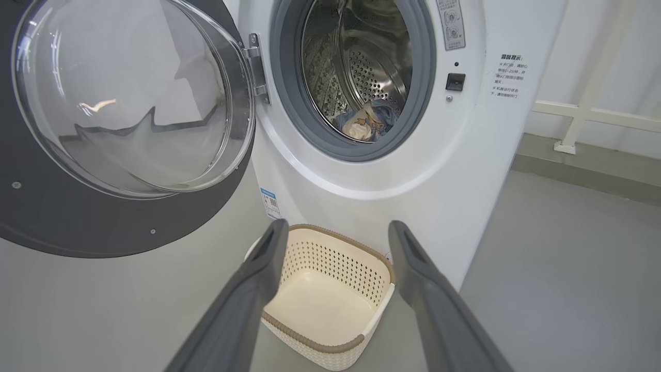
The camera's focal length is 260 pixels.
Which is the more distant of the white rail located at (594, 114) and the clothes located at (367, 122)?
The farther one is the white rail.

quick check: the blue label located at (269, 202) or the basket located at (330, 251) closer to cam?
The nearer one is the basket.

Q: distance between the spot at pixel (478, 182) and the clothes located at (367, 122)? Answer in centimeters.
~31.8 cm

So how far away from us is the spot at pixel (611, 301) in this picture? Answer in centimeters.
Estimated at 51.5 cm.

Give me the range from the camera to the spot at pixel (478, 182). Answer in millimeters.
354 mm or so.

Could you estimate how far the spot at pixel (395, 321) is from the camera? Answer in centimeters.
51.2 cm.

